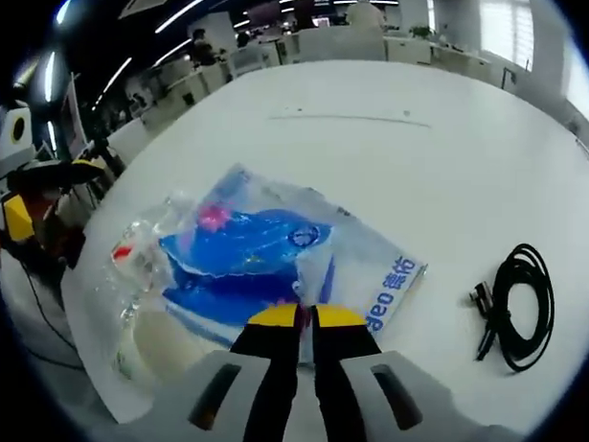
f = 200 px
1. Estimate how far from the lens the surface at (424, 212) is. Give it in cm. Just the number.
17
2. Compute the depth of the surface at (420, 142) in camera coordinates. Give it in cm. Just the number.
23
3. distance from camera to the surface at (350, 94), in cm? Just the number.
36
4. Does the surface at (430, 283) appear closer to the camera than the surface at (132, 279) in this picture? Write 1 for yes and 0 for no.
1
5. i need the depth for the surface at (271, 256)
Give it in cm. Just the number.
14
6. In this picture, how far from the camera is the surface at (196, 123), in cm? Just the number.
46
